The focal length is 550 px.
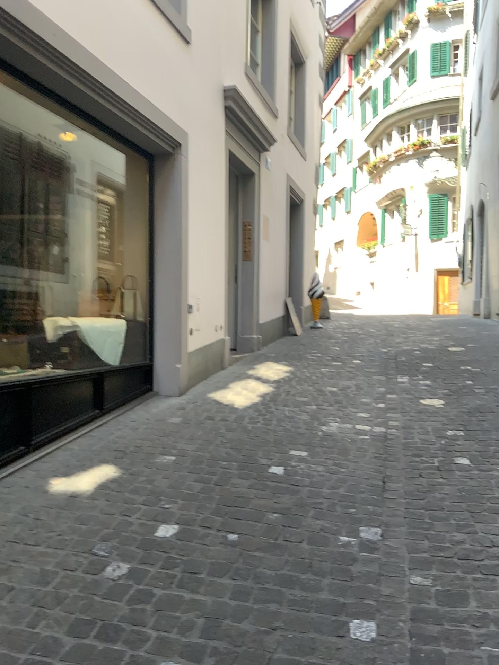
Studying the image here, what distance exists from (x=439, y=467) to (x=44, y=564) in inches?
82.2

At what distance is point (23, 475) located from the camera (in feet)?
9.91

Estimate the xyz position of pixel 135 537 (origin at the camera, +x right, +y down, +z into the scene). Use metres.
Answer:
(-0.50, 0.89, 2.38)

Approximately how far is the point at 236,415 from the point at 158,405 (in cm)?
66

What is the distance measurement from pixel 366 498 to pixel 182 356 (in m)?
2.45

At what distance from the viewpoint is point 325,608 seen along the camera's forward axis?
76.3 inches

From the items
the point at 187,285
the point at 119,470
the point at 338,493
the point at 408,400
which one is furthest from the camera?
the point at 187,285

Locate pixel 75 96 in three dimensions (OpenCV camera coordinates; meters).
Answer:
(-1.13, -1.51, 3.57)

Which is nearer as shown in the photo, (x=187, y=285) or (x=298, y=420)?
(x=298, y=420)

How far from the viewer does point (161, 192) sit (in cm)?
485

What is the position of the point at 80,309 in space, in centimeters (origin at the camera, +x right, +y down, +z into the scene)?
(-143, -18, 465)

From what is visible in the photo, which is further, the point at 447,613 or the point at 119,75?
the point at 119,75

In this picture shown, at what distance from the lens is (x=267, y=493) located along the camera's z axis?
2.82m

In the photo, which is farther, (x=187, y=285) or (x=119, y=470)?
(x=187, y=285)

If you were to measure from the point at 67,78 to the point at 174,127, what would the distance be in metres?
1.37

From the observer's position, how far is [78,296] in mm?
4660

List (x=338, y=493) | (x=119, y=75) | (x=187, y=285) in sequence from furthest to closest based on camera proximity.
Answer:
(x=187, y=285) > (x=119, y=75) > (x=338, y=493)

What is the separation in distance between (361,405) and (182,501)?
208 cm

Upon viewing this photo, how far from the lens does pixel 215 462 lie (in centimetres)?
323

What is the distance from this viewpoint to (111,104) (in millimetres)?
3697

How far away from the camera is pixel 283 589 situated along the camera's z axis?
2.03 m

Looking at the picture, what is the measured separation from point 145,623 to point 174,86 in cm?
412

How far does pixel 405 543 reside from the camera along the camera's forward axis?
2.35m
